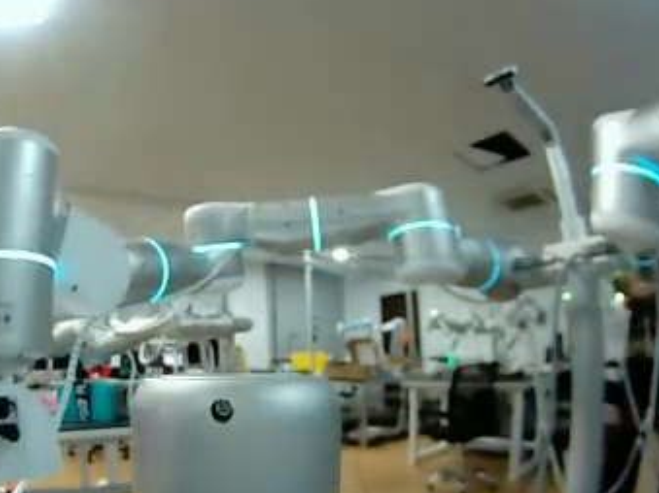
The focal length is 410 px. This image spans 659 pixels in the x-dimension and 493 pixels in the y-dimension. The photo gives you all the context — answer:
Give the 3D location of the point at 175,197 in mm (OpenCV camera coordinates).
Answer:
(-1507, -534, 3922)

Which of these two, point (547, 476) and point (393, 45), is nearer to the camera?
point (393, 45)

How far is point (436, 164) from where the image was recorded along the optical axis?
3.593 meters

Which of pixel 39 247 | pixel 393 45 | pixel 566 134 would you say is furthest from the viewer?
pixel 566 134

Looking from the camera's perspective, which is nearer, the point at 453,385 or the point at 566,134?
the point at 453,385

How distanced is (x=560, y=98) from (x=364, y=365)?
10.863ft

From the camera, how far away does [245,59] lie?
7.141 ft

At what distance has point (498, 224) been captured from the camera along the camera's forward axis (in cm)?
494.1

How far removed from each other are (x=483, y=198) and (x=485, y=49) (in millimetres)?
2463

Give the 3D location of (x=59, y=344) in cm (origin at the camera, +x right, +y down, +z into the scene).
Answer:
(-105.4, 35.7, 133.3)

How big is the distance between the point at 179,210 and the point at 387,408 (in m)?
3.225

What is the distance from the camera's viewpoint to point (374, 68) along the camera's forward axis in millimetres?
2343

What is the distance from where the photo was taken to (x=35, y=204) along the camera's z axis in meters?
0.259

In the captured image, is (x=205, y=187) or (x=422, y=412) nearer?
(x=422, y=412)

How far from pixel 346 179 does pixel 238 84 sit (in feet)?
5.467

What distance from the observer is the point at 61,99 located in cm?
213.8

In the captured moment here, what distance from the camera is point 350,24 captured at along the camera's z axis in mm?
1975

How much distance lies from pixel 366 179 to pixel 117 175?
7.432 ft

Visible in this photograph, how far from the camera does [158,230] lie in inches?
175.70

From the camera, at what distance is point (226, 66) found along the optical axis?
2219 millimetres

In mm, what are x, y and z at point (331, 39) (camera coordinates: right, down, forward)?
(62, -1153, 2090)

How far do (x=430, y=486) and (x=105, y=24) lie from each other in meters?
3.464

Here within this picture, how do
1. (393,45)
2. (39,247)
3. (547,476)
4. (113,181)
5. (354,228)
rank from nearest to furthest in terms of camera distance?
(39,247), (354,228), (393,45), (547,476), (113,181)
